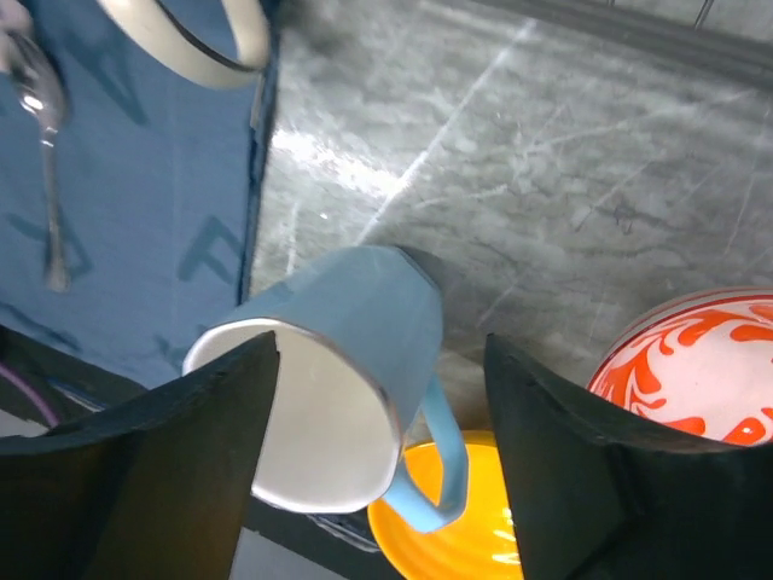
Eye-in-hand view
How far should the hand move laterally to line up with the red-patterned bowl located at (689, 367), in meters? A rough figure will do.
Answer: right: 0.14 m
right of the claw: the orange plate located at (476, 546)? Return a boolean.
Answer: true
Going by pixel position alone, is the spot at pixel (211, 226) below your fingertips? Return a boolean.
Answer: false
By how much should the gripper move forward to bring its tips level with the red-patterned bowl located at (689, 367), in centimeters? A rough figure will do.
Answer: ~3 cm
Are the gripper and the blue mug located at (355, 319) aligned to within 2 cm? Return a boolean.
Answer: true
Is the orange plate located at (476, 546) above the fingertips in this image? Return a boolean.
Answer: false
